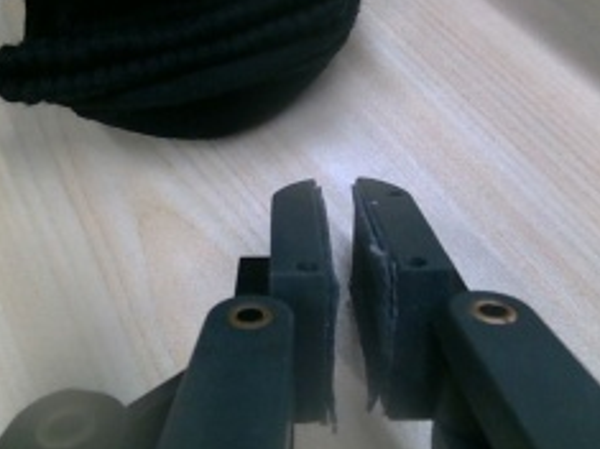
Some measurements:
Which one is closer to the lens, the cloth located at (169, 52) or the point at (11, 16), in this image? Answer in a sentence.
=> Looking at the cloth located at (169, 52) and the point at (11, 16), the camera sits closer to the cloth located at (169, 52).
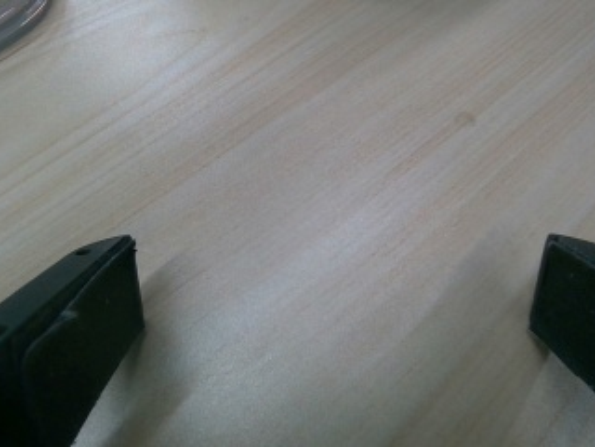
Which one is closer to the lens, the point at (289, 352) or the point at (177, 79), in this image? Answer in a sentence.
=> Looking at the point at (289, 352) and the point at (177, 79), the camera sits closer to the point at (289, 352).
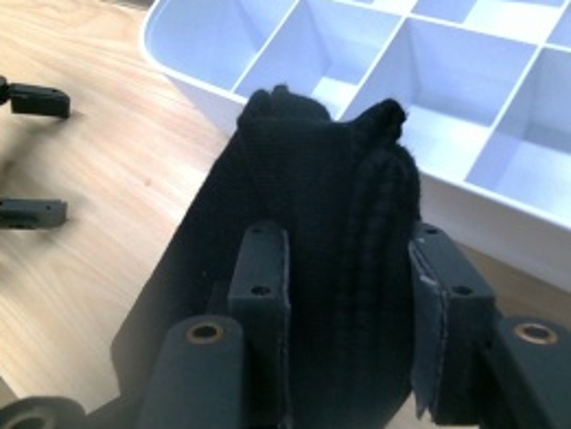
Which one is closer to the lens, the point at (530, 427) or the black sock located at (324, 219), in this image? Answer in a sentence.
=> Looking at the point at (530, 427) and the black sock located at (324, 219), the camera sits closer to the point at (530, 427).
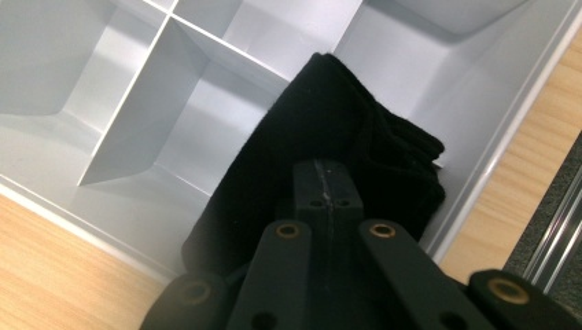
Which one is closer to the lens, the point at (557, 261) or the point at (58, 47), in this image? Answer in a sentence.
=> Looking at the point at (557, 261) and the point at (58, 47), the camera sits closer to the point at (58, 47).
